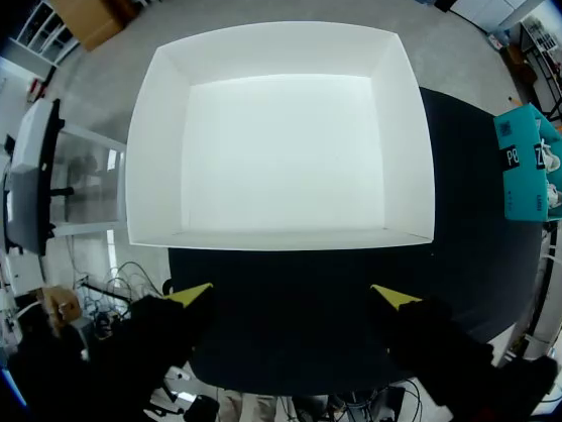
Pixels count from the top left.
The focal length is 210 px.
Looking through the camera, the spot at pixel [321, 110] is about 345 mm away.
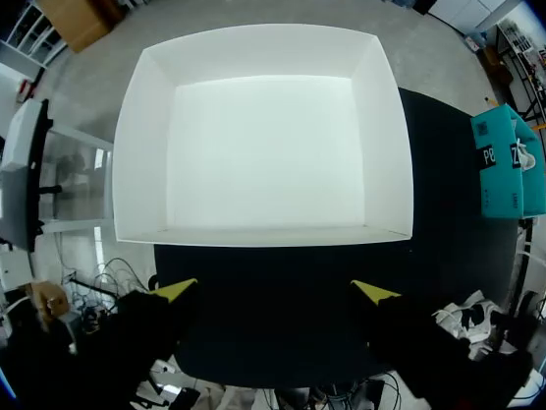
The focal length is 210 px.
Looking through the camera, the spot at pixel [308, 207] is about 350 mm away.
